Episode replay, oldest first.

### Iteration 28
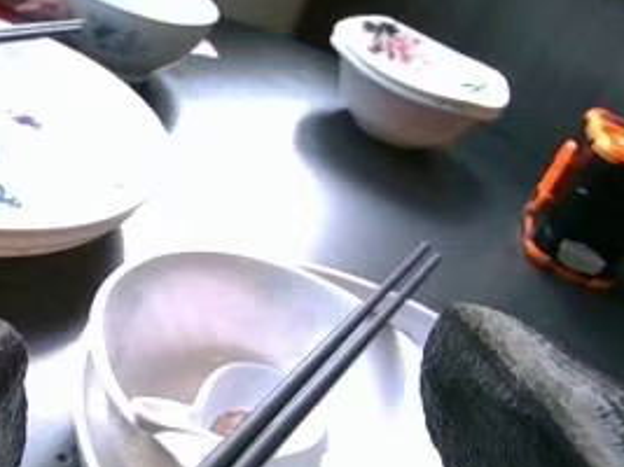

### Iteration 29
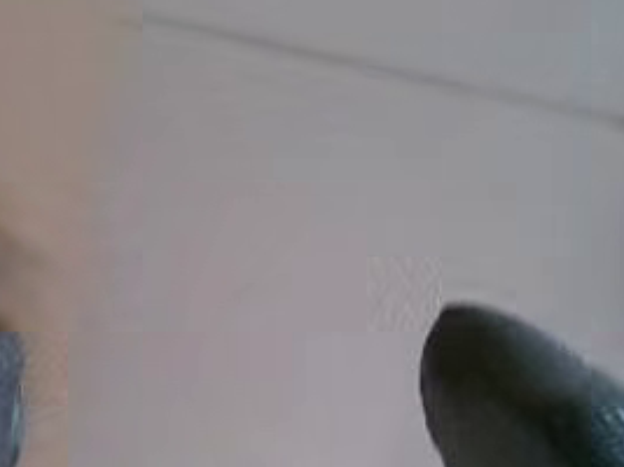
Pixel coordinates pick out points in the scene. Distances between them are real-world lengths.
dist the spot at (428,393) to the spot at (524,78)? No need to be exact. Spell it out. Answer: Two hundred thirty millimetres.
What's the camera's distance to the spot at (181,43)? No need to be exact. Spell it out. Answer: Three hundred ninety-eight millimetres.
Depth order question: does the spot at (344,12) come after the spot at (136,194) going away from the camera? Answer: No.
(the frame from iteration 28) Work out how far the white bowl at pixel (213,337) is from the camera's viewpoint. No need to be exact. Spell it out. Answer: Three hundred fifty-seven millimetres.
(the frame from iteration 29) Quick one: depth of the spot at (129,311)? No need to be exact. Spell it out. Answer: Four hundred twenty-one millimetres.
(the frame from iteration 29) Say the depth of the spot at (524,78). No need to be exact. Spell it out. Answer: Three hundred twenty millimetres.
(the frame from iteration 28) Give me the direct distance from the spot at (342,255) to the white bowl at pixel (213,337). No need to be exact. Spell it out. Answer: One hundred seventy-three millimetres.
